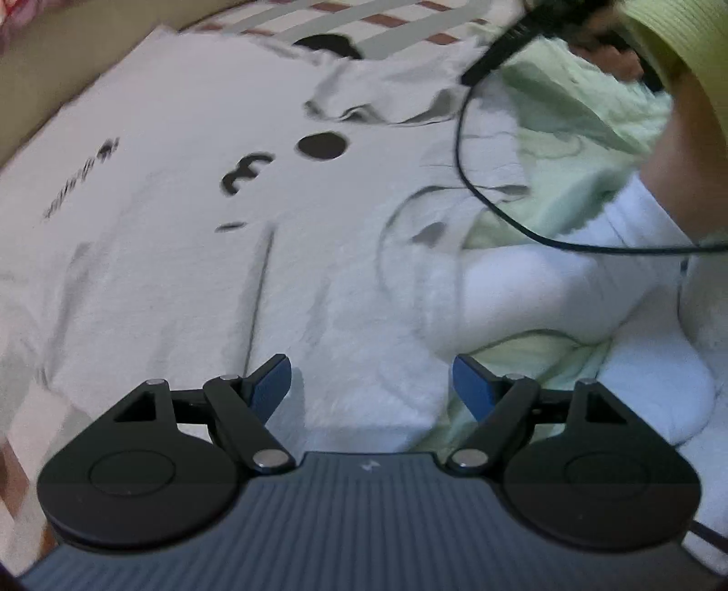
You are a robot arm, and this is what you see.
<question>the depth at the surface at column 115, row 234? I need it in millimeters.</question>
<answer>235</answer>
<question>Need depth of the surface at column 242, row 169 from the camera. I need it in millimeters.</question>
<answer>267</answer>
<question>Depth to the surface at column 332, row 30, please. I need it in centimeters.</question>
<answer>42.5</answer>
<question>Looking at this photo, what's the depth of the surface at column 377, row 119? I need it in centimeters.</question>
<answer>30.1</answer>
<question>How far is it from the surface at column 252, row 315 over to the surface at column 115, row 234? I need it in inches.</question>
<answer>6.3</answer>
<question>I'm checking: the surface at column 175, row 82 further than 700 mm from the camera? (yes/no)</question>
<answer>No</answer>
